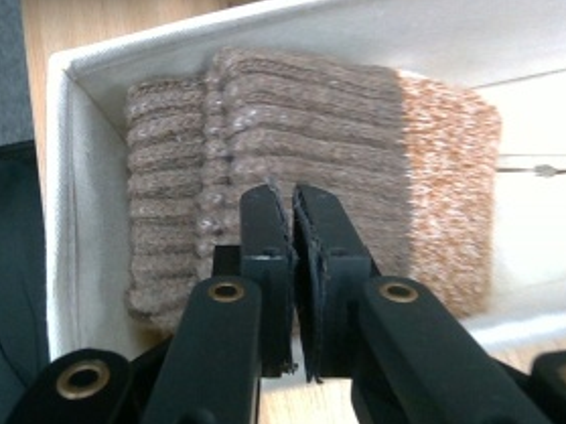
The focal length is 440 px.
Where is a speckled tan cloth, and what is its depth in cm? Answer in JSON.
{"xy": [287, 118], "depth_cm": 13.6}
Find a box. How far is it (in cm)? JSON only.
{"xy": [536, 25], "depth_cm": 17.1}
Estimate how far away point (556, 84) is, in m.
0.22
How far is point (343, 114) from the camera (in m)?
0.14
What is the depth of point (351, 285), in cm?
7.4
